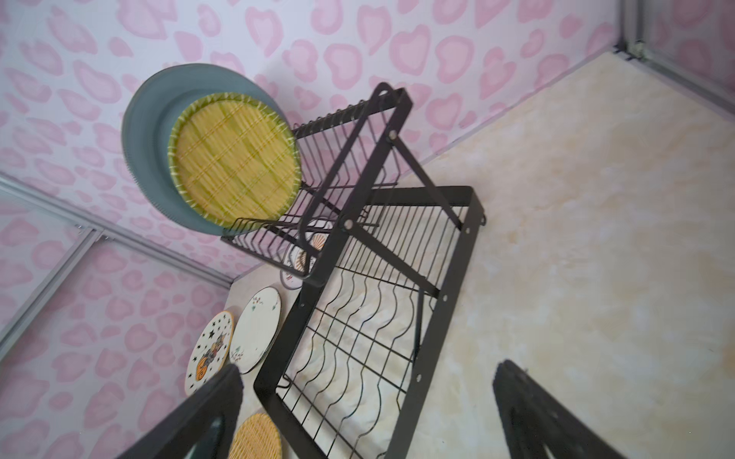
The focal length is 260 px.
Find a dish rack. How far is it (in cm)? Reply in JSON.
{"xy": [376, 243], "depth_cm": 24.4}
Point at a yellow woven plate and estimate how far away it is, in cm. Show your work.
Pixel: (233, 153)
Endpoints: (169, 167), (296, 149)
Size in the image = sqrt((296 - 169)^2 + (167 - 149)^2) = 128 px
Physical size: about 17.2 cm
Depth = focal length * physical size / size in the image = 260 * 17.2 / 128 = 34.9 cm
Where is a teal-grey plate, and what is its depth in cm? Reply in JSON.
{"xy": [180, 85], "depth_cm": 33.6}
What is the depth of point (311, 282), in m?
0.209
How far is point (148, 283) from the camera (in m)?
0.787
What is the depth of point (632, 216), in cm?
29.4
